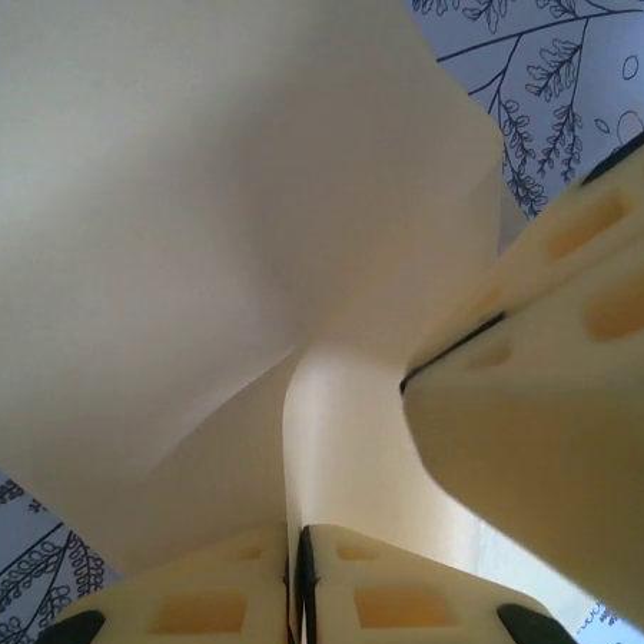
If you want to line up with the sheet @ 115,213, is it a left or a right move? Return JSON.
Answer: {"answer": "left"}
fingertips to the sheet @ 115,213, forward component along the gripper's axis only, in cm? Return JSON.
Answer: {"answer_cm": 1.1}
